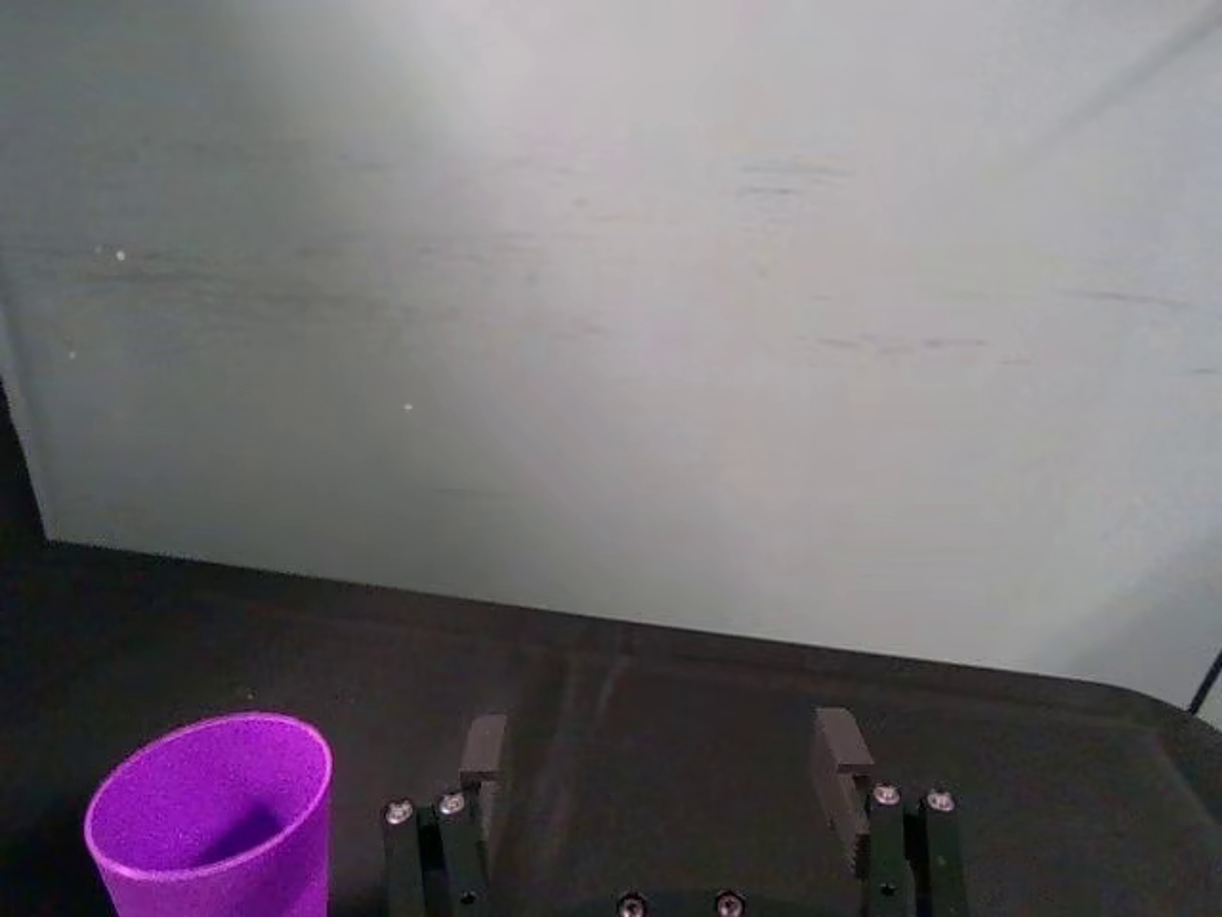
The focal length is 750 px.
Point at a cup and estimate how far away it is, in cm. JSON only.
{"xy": [210, 812], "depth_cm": 23.8}
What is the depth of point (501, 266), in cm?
70.5
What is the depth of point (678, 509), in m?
0.75
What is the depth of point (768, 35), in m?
0.60
